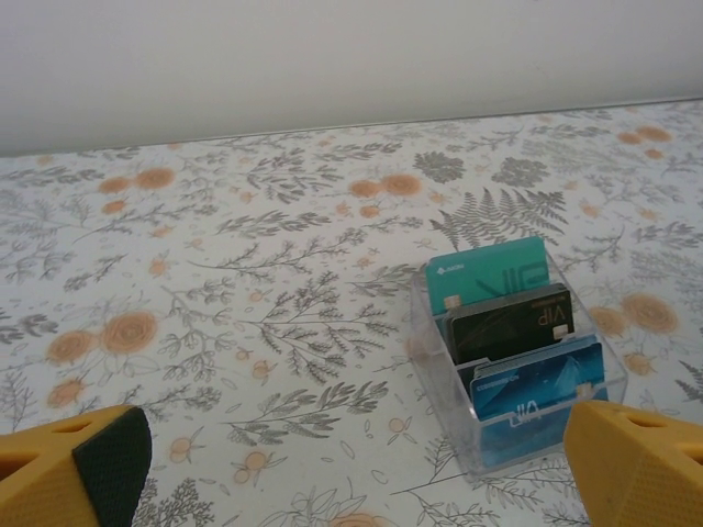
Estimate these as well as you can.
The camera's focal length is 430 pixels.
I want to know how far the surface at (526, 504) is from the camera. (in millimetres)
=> 247
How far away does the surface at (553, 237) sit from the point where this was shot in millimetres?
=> 408
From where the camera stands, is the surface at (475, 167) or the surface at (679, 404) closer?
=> surface at (679, 404)
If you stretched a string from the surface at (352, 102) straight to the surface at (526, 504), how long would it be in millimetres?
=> 507
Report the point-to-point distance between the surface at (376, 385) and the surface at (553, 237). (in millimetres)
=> 234
